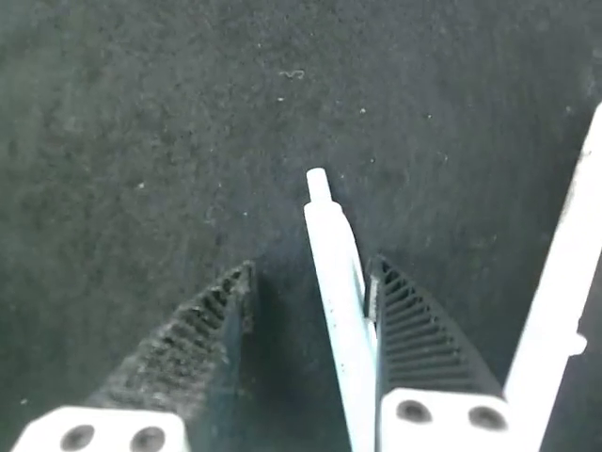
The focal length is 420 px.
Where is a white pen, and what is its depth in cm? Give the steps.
Position in the image: (337, 283)
Edge pixels: (325, 314), (363, 306)
Size in the image = sqrt((363 - 325)^2 + (314 - 306)^2) = 39 px
Physical size ≈ 1.2 cm
Depth = focal length * physical size / size in the image = 420 * 1.2 / 39 = 12.9 cm
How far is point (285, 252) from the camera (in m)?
0.130
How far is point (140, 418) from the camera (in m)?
0.073
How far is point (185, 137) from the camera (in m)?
0.131
